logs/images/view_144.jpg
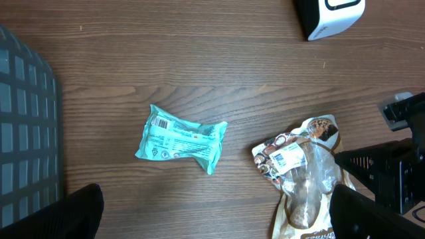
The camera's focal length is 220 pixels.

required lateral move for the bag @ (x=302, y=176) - right
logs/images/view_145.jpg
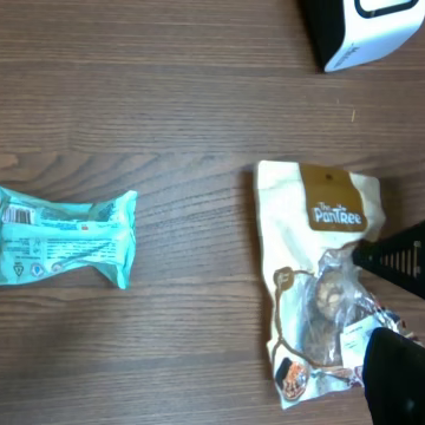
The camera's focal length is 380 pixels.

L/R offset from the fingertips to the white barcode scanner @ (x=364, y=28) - 18.9 centimetres right
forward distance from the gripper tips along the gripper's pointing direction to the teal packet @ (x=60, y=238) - 20.7 centimetres
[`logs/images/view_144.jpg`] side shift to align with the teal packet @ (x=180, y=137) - 4.9 centimetres left
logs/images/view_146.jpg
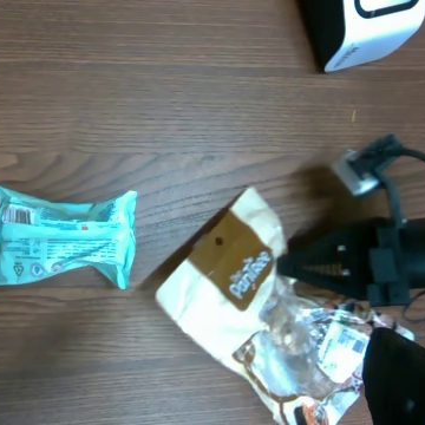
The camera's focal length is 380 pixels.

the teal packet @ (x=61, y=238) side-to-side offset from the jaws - 7.9 centimetres left
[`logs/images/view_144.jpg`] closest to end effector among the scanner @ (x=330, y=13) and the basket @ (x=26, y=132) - the basket
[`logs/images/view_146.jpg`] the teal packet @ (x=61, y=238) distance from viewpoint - 32.0 centimetres
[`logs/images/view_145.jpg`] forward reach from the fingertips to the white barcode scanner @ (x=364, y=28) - 31.6 centimetres
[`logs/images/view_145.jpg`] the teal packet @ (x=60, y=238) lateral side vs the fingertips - left
